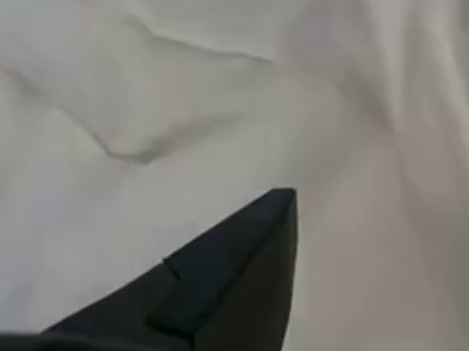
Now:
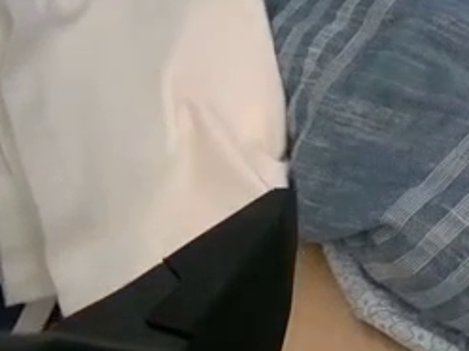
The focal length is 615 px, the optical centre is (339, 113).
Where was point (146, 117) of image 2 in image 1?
[8, 139]
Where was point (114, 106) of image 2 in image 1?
out of view
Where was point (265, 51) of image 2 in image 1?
[137, 60]
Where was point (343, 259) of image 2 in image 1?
hidden
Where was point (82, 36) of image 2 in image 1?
out of view
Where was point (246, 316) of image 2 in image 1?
on the gripper
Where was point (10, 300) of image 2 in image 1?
out of view
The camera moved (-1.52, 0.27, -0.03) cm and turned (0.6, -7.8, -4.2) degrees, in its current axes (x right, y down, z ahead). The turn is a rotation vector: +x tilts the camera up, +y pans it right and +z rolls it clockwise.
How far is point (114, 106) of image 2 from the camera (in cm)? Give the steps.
Same point in image 1: out of view, so can't triangulate
Estimated depth: about 23.2 cm
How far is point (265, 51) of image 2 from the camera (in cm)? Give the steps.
Same point in image 1: (137, 60)
Lens distortion: small
With the camera's turn undone = (137, 60) rotated by (-0.6, 7.8, 4.2) degrees = (230, 57)
Shift in x = 230 - 265 = -35 px
Pixels from centre = 230 - 339 = -109 px
Depth = (focal length * move right - pixels from centre * move ahead) / shift = (615 * (-1.52) - (-109) * (-0.03)) / (-35) = (-934.8 - 3.27) / (-35) = -938.07 / (-35) = 26.8 cm
